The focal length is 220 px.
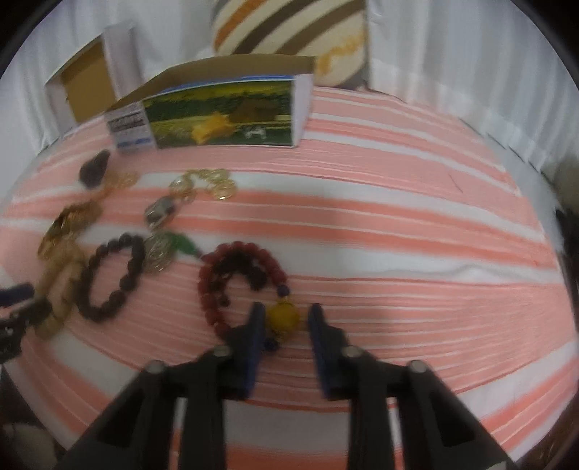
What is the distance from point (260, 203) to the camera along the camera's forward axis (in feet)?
0.58

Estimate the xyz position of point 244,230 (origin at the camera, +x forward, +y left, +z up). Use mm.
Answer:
(160, 30, 13)

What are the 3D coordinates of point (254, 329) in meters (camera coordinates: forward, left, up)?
(0.093, 0.014, -0.036)

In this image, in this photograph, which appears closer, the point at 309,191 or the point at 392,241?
the point at 392,241

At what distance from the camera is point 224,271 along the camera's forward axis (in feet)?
0.44

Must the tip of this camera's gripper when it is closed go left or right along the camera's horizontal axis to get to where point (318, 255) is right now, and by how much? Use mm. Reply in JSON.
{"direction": "right", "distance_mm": 21}

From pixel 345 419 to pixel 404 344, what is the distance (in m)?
0.06

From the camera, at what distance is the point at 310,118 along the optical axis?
287 millimetres

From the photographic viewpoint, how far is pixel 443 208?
181 millimetres

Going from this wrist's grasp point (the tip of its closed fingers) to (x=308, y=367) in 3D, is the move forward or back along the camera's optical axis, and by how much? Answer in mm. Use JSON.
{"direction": "back", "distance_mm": 24}

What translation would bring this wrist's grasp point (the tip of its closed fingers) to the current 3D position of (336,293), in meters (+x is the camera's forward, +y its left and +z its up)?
(0.002, -0.030, 0.010)

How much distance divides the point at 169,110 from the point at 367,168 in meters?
0.23

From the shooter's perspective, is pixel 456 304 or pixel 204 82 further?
pixel 204 82

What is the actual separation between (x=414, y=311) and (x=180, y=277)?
0.16 metres

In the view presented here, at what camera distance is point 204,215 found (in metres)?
0.17

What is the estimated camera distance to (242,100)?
184mm

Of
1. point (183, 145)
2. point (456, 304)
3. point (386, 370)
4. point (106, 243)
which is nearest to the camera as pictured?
point (386, 370)

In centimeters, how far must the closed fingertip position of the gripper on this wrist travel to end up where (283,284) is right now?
1.6

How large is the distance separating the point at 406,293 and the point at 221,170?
189 millimetres

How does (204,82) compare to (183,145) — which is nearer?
(204,82)

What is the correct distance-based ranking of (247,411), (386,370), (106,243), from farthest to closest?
1. (106,243)
2. (247,411)
3. (386,370)

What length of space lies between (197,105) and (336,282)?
223 millimetres

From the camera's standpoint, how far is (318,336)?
0.09m

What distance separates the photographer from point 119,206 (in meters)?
0.18

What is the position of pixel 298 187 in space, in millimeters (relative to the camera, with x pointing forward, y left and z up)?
(189, -11, 54)

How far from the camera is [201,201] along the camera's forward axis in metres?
0.18

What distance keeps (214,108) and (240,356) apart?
0.23 metres
